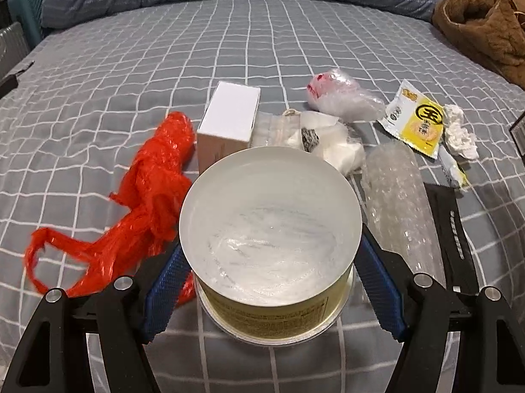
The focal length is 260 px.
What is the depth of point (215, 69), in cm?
38.1
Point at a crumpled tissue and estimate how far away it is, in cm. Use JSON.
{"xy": [459, 136], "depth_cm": 26.6}
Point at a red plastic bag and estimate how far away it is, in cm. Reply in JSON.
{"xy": [137, 202], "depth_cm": 17.4}
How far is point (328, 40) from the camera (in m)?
0.496
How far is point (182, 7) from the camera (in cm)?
66.7
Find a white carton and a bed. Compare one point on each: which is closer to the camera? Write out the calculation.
White carton: at (229, 121), depth: about 19.8 cm
Bed: at (274, 35), depth: about 49.8 cm
Depths: 19.8 < 49.8
Closer to the camera: white carton
